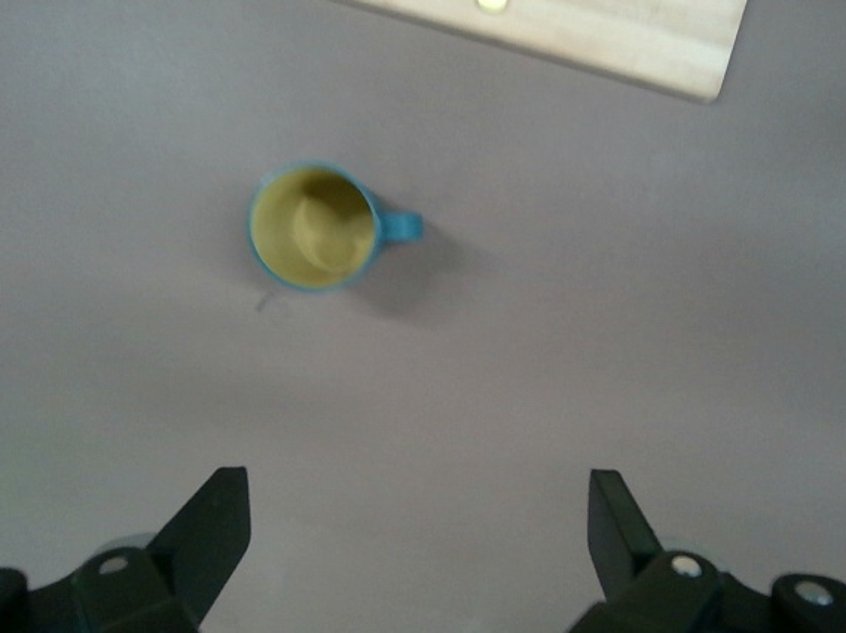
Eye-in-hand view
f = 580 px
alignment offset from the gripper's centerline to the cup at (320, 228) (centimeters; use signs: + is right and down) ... -10, -8
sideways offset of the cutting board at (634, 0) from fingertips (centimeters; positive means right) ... 14
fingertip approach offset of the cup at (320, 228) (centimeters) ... 30
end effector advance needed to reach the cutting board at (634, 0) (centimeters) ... 29
